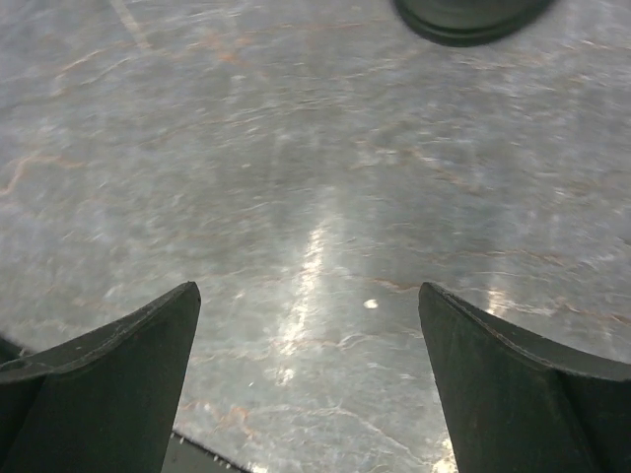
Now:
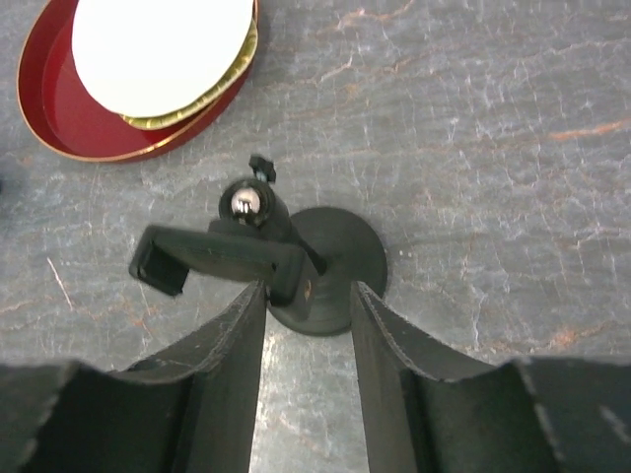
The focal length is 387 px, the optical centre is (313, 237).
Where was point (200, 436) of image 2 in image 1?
on the gripper
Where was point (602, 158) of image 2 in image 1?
out of view
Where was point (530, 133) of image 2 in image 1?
out of view
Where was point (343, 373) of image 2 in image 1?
[502, 90]
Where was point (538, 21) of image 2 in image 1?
out of view
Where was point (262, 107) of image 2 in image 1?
out of view
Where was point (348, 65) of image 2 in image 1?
out of view
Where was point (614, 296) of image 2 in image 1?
out of view
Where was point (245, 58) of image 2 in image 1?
out of view
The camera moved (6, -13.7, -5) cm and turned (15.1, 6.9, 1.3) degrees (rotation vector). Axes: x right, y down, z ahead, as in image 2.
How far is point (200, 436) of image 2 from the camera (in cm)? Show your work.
In image 1: it moves with the camera, so can't triangulate
Estimated depth ≈ 6.2 cm
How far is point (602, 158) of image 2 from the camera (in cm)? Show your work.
In image 1: out of view, so can't triangulate
Estimated depth ≈ 31.3 cm
